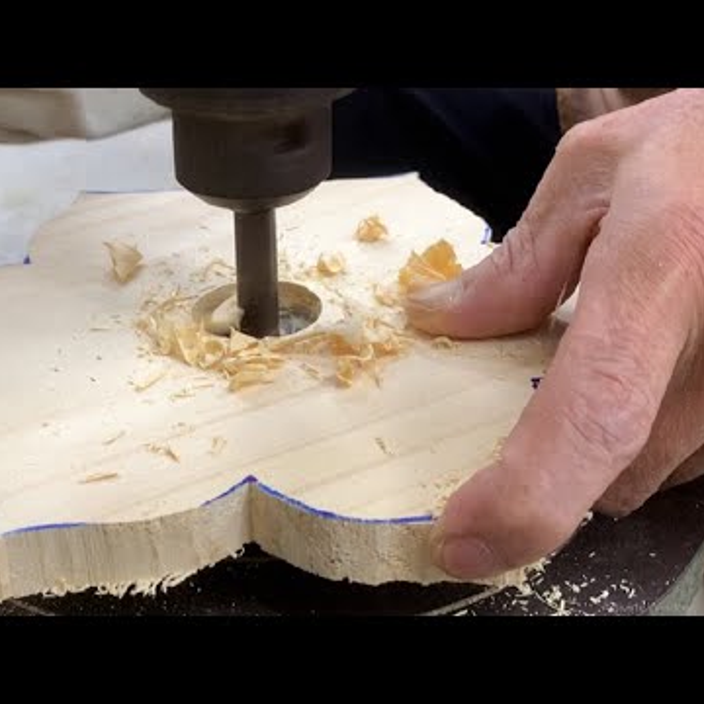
Query: From the drill bit located at (257, 272), how far is the wooden block on table located at (176, 417)? (Unit: cm)
Result: Roughly 6.2 centimetres.
Query: From the spot at pixel (102, 216), how far is the spot at pixel (613, 309)? (Unit: cm)
Result: Roughly 21.8 centimetres.
Query: From the spot at pixel (261, 178), how far is the spot at pixel (270, 491)? (Unit: cm)
Result: Roughly 8.6 centimetres.
